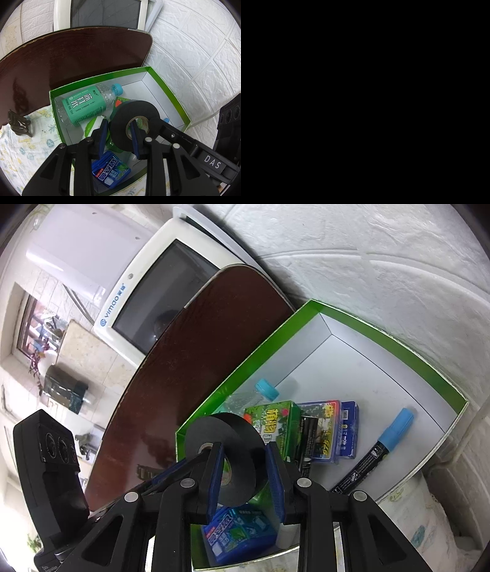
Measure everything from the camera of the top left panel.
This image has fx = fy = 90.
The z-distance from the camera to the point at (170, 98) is 23.4 centimeters.
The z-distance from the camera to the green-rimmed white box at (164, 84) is 23.7 centimeters.
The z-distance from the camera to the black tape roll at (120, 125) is 10.4 centimeters.
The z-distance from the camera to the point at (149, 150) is 6.4 centimeters.
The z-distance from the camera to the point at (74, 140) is 16.0 centimeters.
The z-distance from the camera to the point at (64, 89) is 15.1 centimeters.
